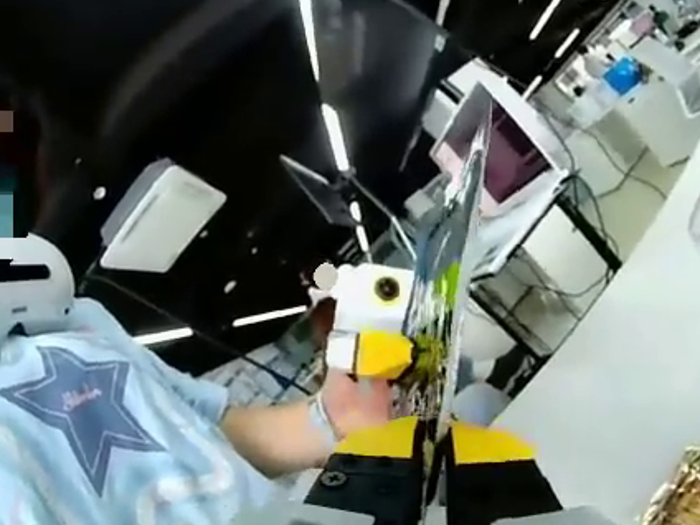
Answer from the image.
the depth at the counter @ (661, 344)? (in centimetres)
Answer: 20.7 centimetres.
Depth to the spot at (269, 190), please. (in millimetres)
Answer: 3304 millimetres.
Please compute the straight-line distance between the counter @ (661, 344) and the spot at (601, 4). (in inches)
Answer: 216.0 inches.
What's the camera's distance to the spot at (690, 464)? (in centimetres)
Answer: 10.3 centimetres.
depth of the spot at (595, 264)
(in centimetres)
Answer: 163.8 centimetres.
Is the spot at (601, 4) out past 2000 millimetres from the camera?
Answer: Yes.
